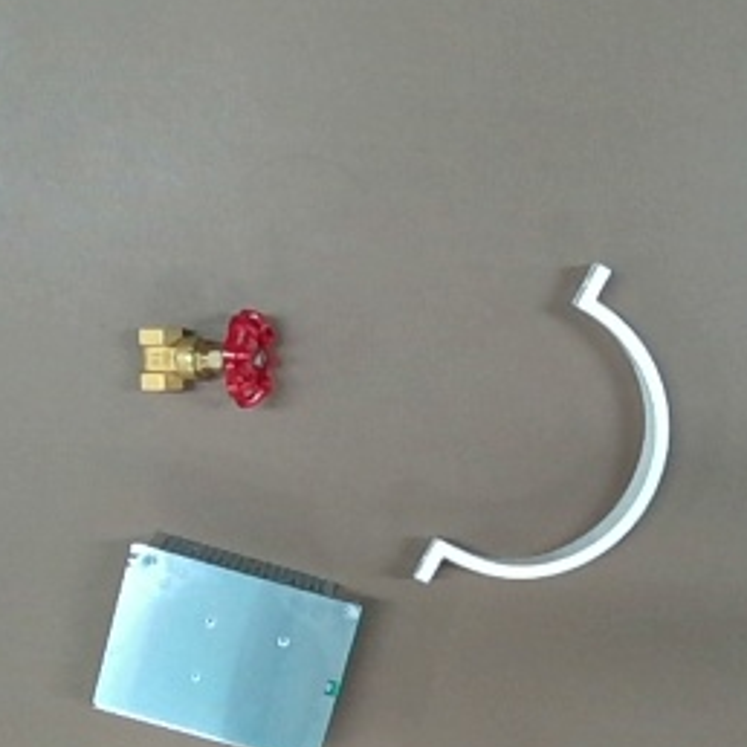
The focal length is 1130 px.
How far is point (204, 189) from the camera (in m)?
0.62
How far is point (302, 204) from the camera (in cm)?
61.7
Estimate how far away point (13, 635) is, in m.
0.66
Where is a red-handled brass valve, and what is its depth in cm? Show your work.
Location: (178, 360)
Endpoints: (143, 359), (276, 359)
Span in pixels = 276 - 143 = 133 px
Physical span ≈ 7.2 cm
Distance = focal length · physical span / span in pixels = 1130 · 7.2 / 133 = 61.2 cm
